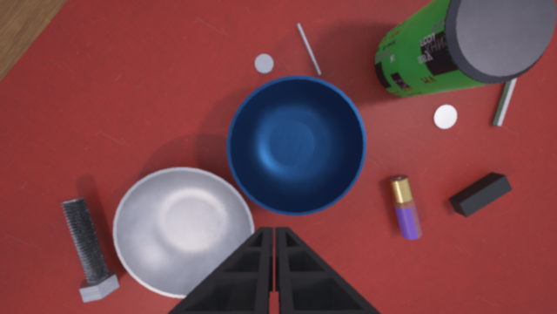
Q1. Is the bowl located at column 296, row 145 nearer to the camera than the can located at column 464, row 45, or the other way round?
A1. the can

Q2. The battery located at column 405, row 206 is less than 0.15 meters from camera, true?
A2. no

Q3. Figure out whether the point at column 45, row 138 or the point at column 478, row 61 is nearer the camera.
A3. the point at column 478, row 61

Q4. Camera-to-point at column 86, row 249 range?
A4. 0.250 meters

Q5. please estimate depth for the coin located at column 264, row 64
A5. 0.253 meters

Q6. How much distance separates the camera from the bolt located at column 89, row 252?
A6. 0.252 meters

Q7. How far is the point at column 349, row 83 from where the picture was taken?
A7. 0.263 meters

